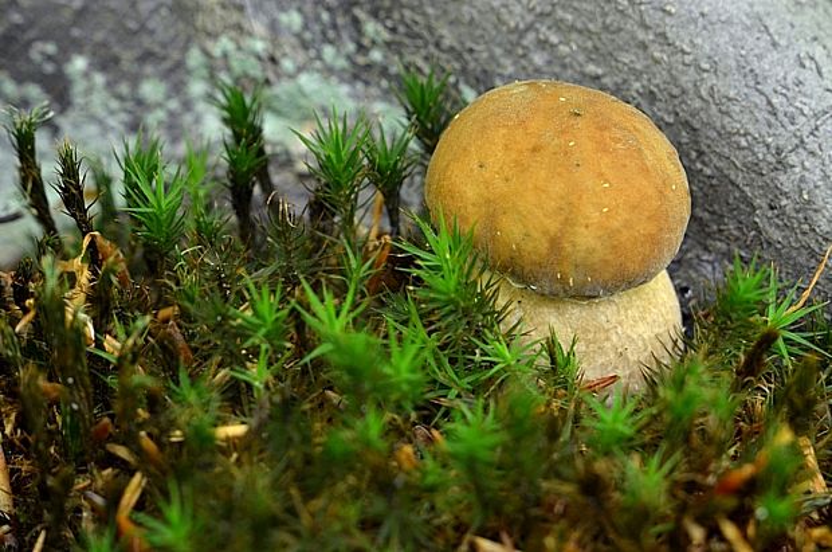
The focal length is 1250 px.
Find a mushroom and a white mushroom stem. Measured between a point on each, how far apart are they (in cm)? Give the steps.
Mushroom: at (570, 218), depth ≈ 26.5 cm
White mushroom stem: at (605, 327), depth ≈ 28.7 cm
Offset across the image ≈ 2.6 cm
Depth offset = 28.7 - 26.5 = 2.2 cm
Straight-line distance = sqrt(offset across the image^2 + depth offset^2) = sqrt(2.6^2 + 2.2^2) = 3.4 cm
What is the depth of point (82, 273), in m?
0.29
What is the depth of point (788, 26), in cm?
31.0
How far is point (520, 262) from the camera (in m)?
0.27
